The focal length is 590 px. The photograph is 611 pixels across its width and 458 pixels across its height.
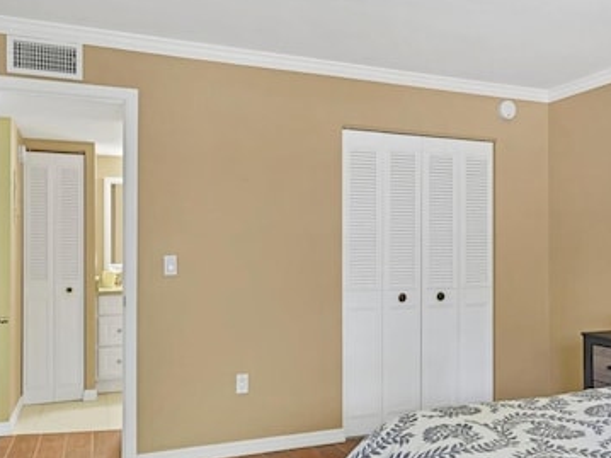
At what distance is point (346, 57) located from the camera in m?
3.61

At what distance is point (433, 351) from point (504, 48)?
79.1 inches

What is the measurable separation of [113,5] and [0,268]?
2129 mm

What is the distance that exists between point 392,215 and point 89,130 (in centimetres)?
238

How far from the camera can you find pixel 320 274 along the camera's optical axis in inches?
145

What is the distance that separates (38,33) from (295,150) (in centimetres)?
149

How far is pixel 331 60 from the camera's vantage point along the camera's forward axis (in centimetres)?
368

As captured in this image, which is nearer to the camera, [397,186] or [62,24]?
[62,24]

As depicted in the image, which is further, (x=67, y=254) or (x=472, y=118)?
(x=67, y=254)

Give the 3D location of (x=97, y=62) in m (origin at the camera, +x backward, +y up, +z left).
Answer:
(-3.27, 0.89, 1.11)

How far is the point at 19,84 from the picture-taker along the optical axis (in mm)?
3116

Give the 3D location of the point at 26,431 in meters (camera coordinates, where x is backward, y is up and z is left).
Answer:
(-4.02, -1.35, 1.84)

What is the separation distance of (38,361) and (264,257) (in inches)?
94.9

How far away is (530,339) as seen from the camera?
4.25 m

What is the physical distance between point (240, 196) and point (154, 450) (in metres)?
1.50

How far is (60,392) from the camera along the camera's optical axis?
16.0ft

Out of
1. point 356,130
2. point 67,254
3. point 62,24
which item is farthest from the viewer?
point 67,254

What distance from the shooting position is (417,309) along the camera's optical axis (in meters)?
3.97

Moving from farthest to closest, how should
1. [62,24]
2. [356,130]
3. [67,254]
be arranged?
[67,254] > [356,130] > [62,24]

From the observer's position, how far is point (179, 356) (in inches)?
133

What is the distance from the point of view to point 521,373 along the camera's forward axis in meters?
4.21

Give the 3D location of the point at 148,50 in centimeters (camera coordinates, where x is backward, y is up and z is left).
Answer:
(-336, 99, 86)
